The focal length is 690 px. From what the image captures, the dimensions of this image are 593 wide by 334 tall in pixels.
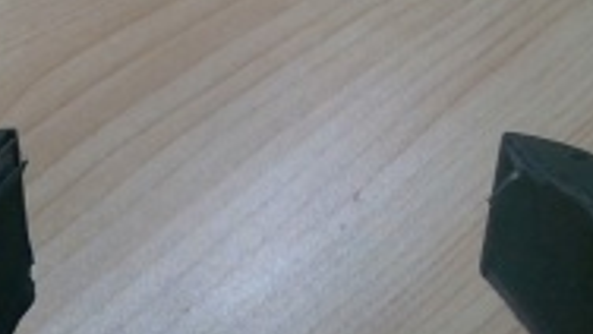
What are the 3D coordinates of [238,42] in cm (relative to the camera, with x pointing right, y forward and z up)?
(-1.6, 18.4, 3.3)

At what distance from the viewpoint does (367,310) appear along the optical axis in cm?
14.5

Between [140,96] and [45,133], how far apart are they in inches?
0.99

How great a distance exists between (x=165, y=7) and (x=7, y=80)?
1.89 inches

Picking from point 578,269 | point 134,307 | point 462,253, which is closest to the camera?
point 578,269

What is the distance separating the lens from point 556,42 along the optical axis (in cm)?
20.5

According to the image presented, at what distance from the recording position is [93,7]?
183 mm

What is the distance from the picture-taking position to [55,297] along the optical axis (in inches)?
5.26

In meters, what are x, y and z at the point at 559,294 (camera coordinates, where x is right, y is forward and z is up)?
(0.034, 0.094, -0.017)

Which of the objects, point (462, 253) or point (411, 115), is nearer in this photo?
point (462, 253)

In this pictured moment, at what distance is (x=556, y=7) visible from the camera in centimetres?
21.4

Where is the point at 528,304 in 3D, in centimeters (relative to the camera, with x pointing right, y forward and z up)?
(3.3, 10.1, -2.0)

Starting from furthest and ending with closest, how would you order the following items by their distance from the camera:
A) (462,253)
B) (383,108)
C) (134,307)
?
1. (383,108)
2. (462,253)
3. (134,307)

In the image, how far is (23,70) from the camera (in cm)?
16.6

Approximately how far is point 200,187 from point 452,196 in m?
0.059

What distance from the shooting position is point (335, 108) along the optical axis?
176 millimetres

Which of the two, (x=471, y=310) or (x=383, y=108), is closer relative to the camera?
(x=471, y=310)

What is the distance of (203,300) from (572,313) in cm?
7.3

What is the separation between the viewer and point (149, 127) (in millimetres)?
163

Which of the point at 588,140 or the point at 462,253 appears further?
the point at 588,140

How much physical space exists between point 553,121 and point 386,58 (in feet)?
0.150

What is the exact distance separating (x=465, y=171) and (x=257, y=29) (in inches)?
2.61

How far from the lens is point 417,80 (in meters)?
0.187
